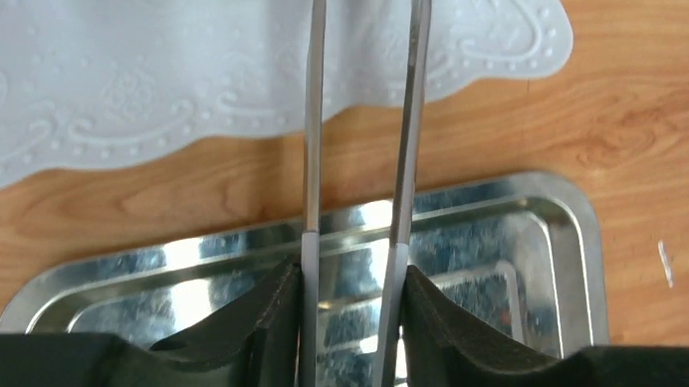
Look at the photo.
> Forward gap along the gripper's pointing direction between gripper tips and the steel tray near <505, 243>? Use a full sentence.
The approach depth from the fingertips to the steel tray near <505, 243> is about 4.2 cm.
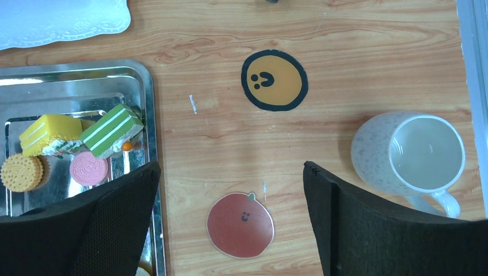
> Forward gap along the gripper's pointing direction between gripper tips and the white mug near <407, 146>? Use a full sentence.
The approach depth from the fingertips to the white mug near <407, 146> is about 10.9 cm.
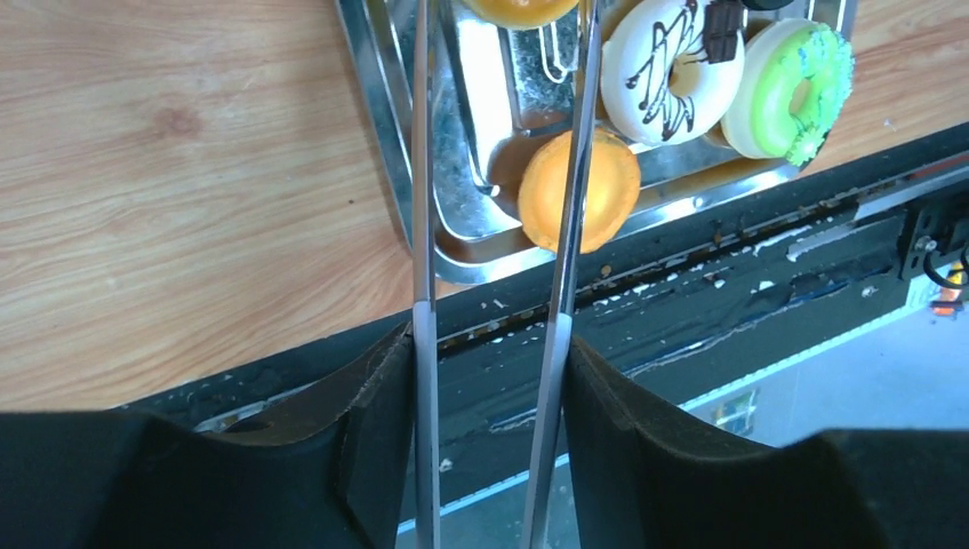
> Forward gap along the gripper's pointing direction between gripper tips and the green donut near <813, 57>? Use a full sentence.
The approach depth from the fingertips to the green donut near <813, 57> is about 15.3 cm.
